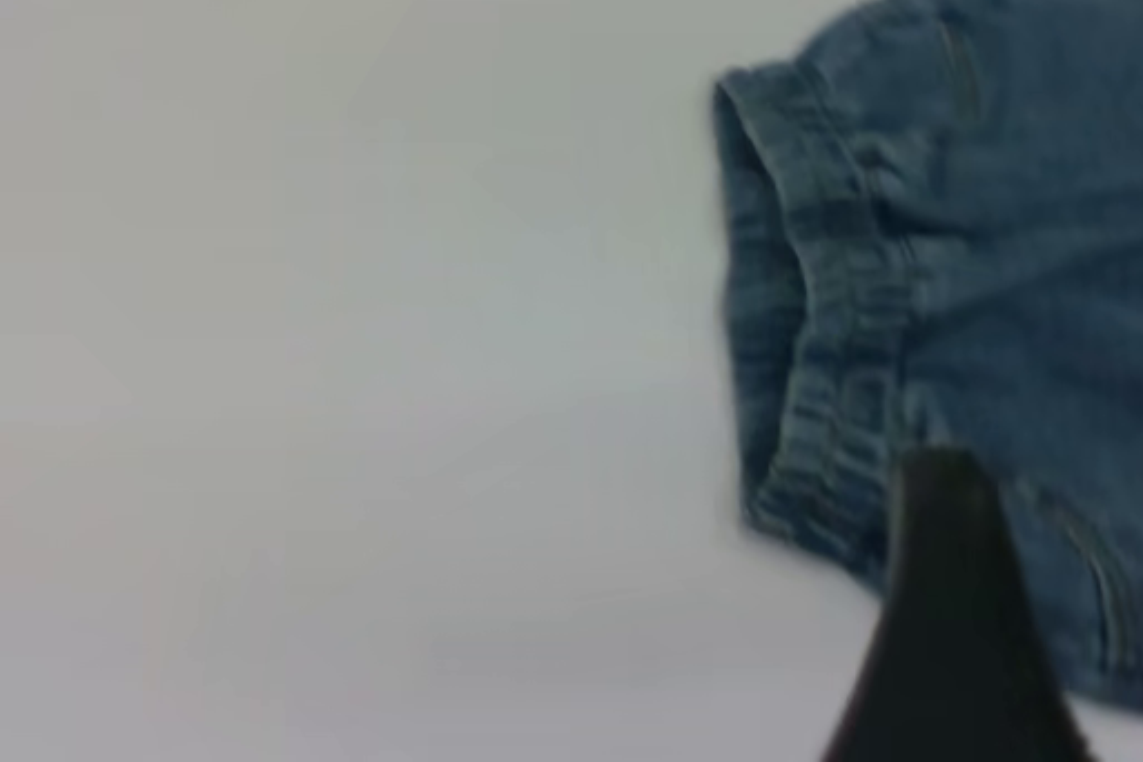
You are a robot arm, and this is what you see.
the waistband grasp width	7 centimetres
camera-to-waistband distance	49 centimetres
